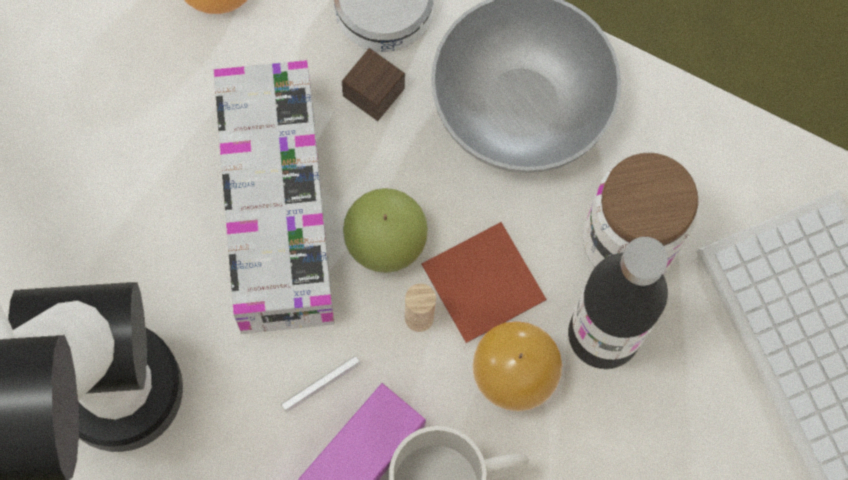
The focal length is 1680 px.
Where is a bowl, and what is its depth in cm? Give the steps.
Position in the image: (525, 83)
Edge pixels: (432, 86), (620, 86)
Size in the image = 620 - 432 = 188 px
Actual size ~ 15.4 cm
Depth = focal length * actual size / size in the image = 1680 * 15.4 / 188 = 137.6 cm
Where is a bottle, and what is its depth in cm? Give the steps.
Position in the image: (620, 305)
Edge pixels: (586, 284), (657, 319)
Size in the image = sqrt((657 - 586)**2 + (319 - 284)**2) = 79 px
Actual size ~ 5.7 cm
Depth = focal length * actual size / size in the image = 1680 * 5.7 / 79 = 121.2 cm
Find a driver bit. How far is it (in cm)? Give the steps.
Position in the image: (320, 383)
Edge pixels: (283, 408), (358, 359)
Size in the image = sqrt((358 - 283)**2 + (408 - 359)**2) = 90 px
Actual size ~ 7.2 cm
Depth = focal length * actual size / size in the image = 1680 * 7.2 / 90 = 134.4 cm
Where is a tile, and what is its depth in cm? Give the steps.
Position in the image: (483, 282)
Edge pixels: (443, 303), (523, 260)
Size in the image = sqrt((523 - 443)**2 + (303 - 260)**2) = 91 px
Actual size ~ 7.5 cm
Depth = focal length * actual size / size in the image = 1680 * 7.5 / 91 = 138.5 cm
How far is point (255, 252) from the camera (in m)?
1.309
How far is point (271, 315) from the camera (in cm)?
131.2
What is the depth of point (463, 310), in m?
1.368
